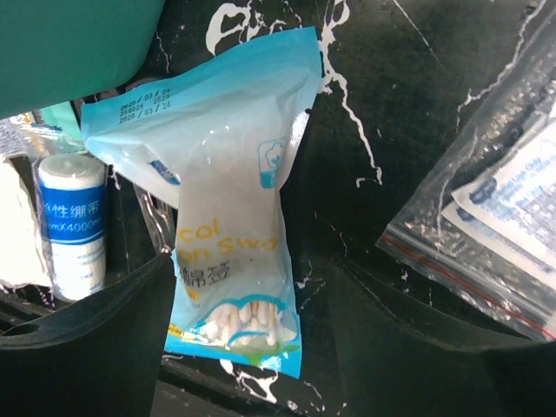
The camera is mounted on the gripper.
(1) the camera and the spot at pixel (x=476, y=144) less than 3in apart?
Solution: no
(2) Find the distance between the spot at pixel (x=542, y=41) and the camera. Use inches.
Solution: 4.5in
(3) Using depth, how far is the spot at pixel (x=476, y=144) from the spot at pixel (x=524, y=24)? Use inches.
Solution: 1.4in
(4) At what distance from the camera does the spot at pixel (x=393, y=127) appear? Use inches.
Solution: 5.5in
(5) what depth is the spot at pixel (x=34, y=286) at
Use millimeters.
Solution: 272mm
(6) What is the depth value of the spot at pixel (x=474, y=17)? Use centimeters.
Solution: 11.9cm
